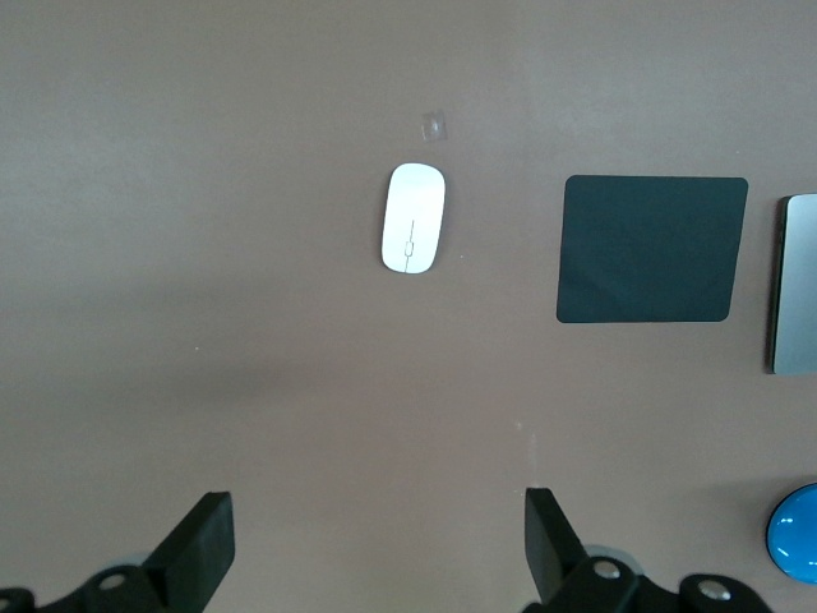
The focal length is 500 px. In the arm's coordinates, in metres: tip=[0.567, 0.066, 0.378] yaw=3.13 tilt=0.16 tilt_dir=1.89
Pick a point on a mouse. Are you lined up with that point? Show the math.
Mouse: pixel (414, 235)
Where the gripper would land: (383, 283)
Gap right in the picture ≈ 0.033 m
Gap up in the picture ≈ 0.053 m
Picture right, in the arm's axes = (cos(yaw), sin(yaw)) = (cos(3.13), sin(3.13)) = (-1.000, 0.012)
Picture up, in the arm's axes = (-sin(yaw), cos(yaw)) = (-0.012, -1.000)
Move = gap right * picture right + gap up * picture up = 0.033 * (-1.000, 0.012) + 0.053 * (-0.012, -1.000) = (-0.034, -0.053) m
Target = tip + move = (0.567, 0.066) + (-0.034, -0.053) = (0.533, 0.013) m
Length of the move = sqrt((-0.034)^2 + (-0.053)^2) = 0.063 m
Lined up (within 0.02 m)? 0.063 >= 0.02, so no
